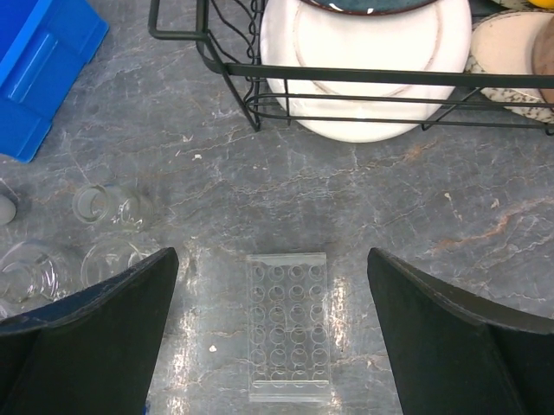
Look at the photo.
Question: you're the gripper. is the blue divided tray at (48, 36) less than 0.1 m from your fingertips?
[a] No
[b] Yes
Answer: a

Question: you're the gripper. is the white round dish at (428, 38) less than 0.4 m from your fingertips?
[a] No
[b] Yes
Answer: b

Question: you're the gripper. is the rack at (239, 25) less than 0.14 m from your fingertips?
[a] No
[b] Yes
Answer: a

